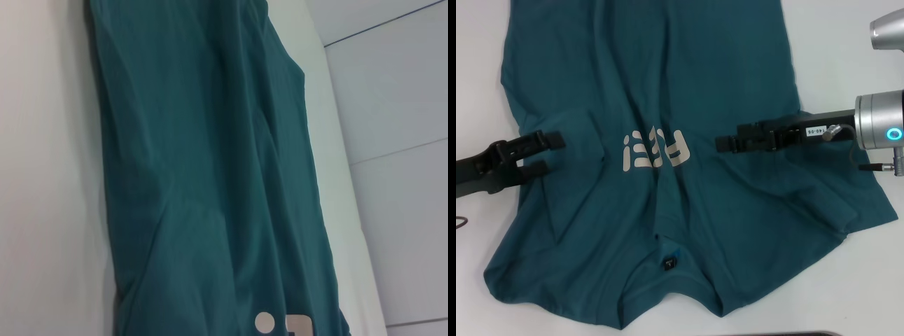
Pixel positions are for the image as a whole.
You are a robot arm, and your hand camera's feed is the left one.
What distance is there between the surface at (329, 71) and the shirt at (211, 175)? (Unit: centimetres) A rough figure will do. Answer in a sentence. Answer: Measured in 3D, the distance from the surface at (329, 71) to the shirt at (211, 175) is 102 centimetres.
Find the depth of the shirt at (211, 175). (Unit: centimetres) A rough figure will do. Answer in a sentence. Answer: Relative to the camera, the shirt at (211, 175) sits at a depth of 30 centimetres.
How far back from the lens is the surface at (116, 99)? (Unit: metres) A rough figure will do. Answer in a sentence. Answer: The camera sees the surface at (116, 99) at a depth of 0.20 metres.
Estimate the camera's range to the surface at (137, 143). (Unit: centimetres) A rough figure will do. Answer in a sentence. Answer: The surface at (137, 143) lies at roughly 20 centimetres from the camera.
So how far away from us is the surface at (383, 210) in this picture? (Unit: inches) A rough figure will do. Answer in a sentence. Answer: The distance from the camera to the surface at (383, 210) is 39 inches.
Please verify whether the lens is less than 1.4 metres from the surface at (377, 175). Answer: yep
